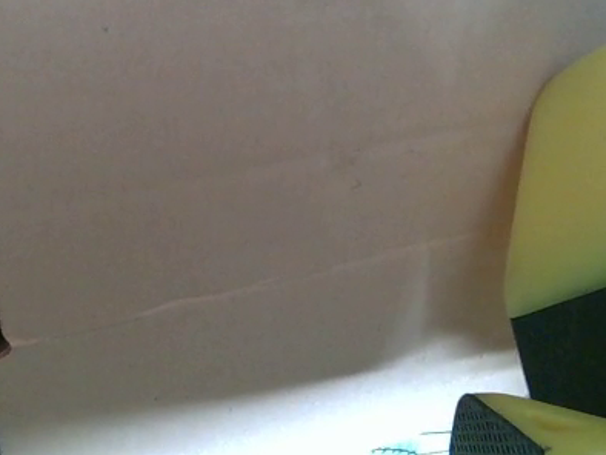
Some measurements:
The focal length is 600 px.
Question: Robot, is the box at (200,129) under 94 millimeters from your finger tips? Reply YES or NO.
Answer: YES.

